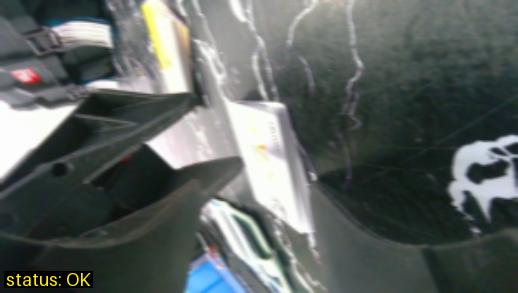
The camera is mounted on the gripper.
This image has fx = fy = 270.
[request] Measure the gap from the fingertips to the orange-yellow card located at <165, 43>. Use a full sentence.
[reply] The gap from the gripper tips to the orange-yellow card located at <165, 43> is around 0.141 m.
